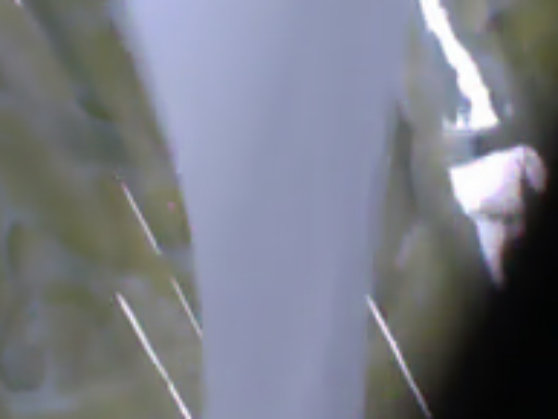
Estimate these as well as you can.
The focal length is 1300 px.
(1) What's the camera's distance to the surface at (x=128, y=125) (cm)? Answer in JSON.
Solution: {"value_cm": 53.1}
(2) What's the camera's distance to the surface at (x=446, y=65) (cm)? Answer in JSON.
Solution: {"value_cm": 60.5}
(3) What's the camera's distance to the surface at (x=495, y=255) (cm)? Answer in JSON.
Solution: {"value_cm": 61.4}
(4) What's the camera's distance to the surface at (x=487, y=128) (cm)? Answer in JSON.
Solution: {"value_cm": 61.4}
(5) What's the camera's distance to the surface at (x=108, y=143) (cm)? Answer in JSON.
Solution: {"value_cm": 52.6}
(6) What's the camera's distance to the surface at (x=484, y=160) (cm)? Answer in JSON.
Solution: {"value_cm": 61.2}
